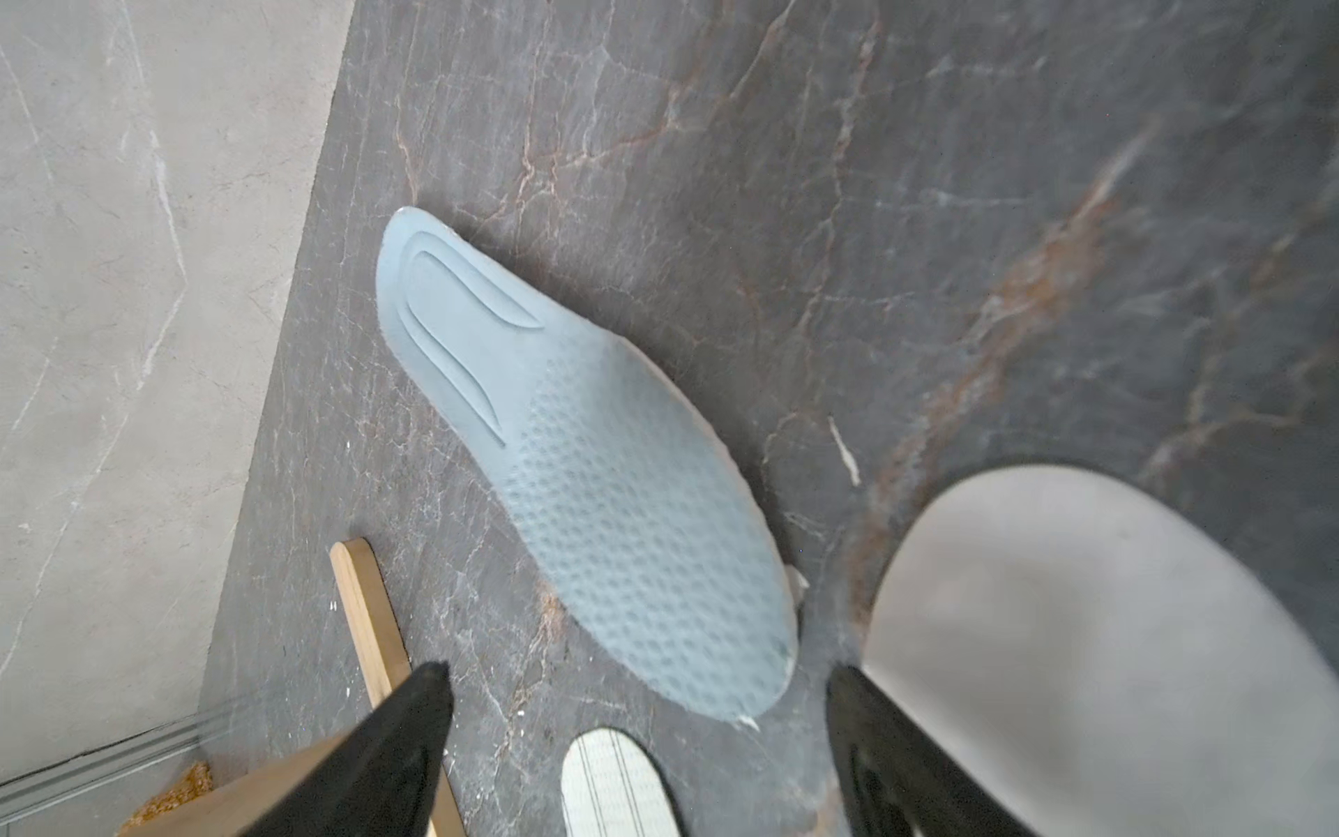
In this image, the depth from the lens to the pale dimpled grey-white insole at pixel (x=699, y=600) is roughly 12.9 centimeters.
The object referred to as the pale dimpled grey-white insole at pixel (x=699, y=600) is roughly 20.8 centimeters long.
